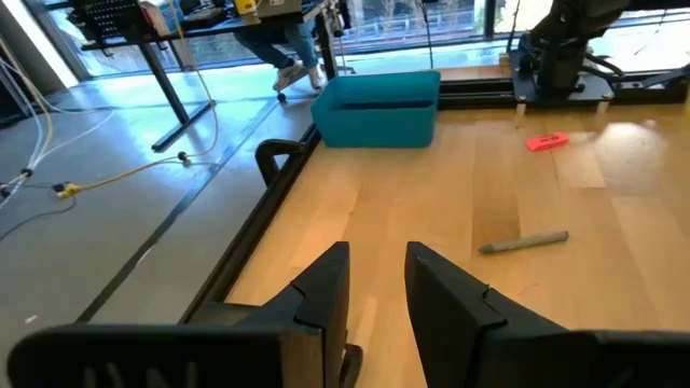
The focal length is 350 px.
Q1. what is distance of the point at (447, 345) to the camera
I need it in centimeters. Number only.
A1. 7.1

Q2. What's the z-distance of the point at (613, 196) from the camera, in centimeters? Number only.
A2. 37.4

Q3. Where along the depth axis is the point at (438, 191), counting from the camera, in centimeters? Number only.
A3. 43.4

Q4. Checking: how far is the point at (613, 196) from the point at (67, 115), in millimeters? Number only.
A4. 4495

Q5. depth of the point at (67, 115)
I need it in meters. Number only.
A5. 3.491

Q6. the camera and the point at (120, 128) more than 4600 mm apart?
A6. Nope.

